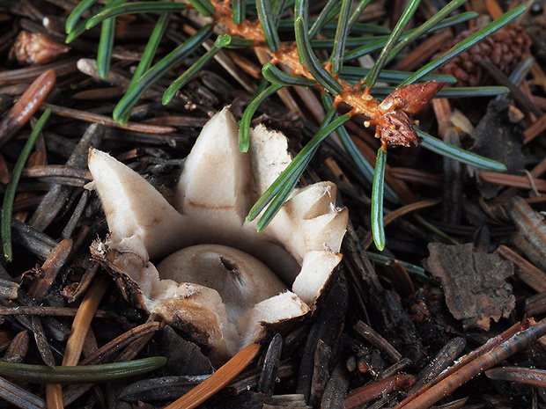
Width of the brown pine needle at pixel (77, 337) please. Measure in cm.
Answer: 0.2
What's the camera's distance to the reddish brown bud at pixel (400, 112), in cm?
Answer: 9.9
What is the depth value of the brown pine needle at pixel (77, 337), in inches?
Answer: 3.9
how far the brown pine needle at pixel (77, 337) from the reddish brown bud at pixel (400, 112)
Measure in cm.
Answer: 4.8
